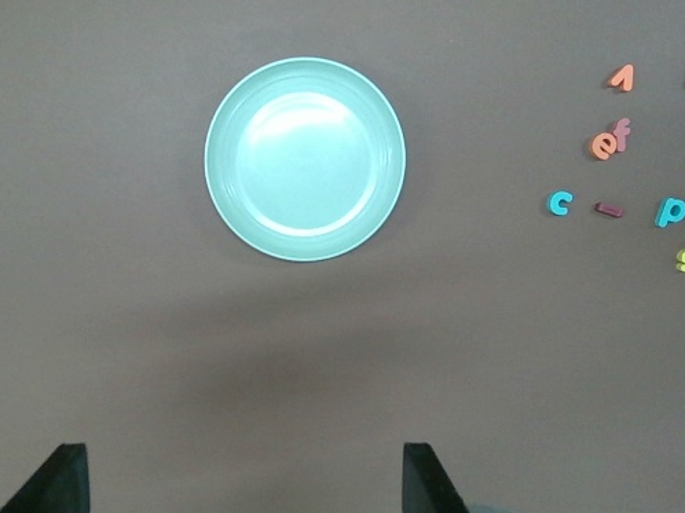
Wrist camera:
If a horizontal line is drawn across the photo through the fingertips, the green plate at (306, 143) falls above it.
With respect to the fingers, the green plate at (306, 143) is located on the right.
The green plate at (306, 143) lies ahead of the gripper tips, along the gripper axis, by 0.386 m.
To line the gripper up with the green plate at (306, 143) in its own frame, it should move 0.035 m to the right and 0.140 m up.
